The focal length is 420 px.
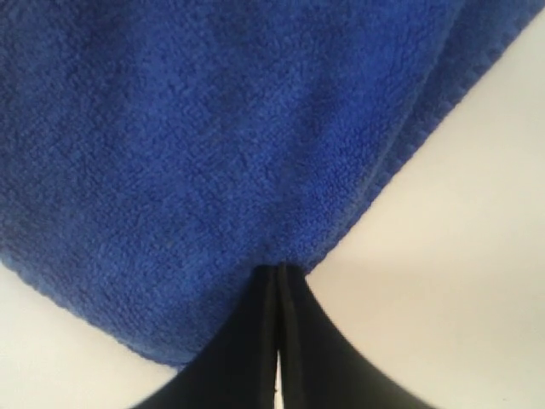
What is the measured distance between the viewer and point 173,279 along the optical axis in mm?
112

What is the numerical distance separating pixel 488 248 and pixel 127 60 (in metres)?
0.12

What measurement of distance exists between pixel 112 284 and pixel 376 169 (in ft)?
0.25

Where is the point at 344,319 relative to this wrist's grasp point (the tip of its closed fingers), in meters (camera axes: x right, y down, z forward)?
(0.022, 0.011, 0.016)

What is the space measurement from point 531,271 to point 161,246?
12.3cm

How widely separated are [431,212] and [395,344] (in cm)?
4.9

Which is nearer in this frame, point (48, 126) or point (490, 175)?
point (48, 126)

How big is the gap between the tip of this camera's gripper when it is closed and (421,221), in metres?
0.05

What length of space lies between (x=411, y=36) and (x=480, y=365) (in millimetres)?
122

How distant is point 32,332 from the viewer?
0.377ft

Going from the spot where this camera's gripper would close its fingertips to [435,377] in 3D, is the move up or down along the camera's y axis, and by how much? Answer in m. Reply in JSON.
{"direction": "down", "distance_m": 0.037}

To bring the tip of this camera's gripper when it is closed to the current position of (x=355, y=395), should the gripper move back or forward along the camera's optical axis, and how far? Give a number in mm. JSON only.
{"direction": "back", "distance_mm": 58}

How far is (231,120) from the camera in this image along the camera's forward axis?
10.5cm

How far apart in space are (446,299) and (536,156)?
0.05 meters

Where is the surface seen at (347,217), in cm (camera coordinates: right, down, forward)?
(2.1, 0.9, 11.9)

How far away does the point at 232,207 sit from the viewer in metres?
0.11

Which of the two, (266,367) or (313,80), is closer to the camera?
(266,367)

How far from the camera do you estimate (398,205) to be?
0.12 metres

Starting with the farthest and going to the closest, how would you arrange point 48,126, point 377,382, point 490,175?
point 490,175 → point 48,126 → point 377,382

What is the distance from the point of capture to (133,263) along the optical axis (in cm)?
10.9

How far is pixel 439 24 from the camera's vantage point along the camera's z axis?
106 mm

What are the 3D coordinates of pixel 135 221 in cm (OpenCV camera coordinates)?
(-3.4, 0.9, 10.7)

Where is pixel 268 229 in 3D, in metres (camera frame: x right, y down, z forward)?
(-0.001, 0.012, 0.114)

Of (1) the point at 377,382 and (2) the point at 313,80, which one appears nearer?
(1) the point at 377,382

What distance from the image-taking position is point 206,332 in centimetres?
11.7

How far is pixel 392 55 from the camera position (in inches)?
4.20

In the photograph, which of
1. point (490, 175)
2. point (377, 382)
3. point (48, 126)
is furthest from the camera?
point (490, 175)
